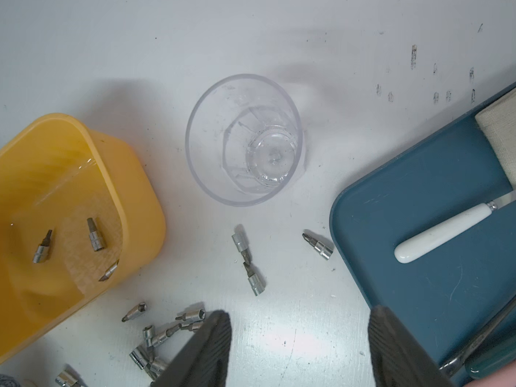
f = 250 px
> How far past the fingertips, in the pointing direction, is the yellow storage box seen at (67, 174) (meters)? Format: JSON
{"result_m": 0.199}
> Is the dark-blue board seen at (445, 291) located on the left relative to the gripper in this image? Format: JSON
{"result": false}
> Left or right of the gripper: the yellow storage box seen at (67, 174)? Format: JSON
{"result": "left"}
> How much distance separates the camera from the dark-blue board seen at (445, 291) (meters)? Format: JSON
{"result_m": 0.218}
